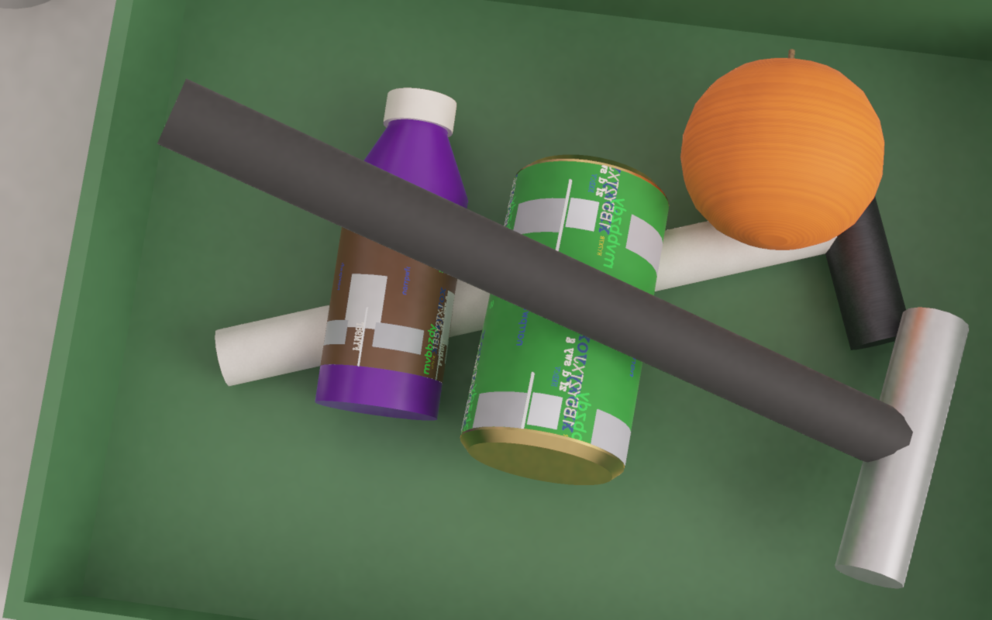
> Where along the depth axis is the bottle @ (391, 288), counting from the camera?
approx. 582 millimeters
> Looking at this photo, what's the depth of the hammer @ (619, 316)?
approx. 531 millimeters
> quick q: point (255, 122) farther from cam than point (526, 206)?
no
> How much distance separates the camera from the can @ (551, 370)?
approx. 547 millimeters
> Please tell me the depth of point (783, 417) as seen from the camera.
approx. 555 millimeters
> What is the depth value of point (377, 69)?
approx. 651 millimeters
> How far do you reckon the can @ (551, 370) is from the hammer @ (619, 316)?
approx. 36 millimeters
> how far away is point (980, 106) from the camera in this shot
approx. 642 millimeters
